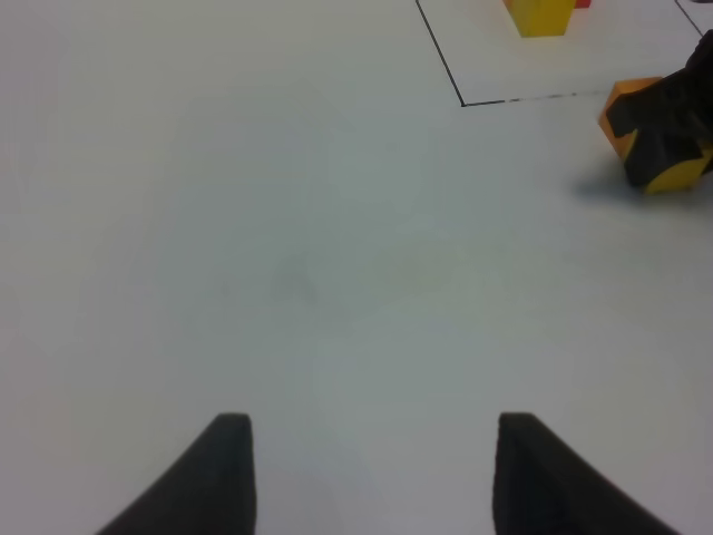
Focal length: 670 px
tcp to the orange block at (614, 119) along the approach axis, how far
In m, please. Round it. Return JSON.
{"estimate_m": 0.36}

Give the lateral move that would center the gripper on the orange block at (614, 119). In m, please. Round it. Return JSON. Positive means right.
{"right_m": 0.17}

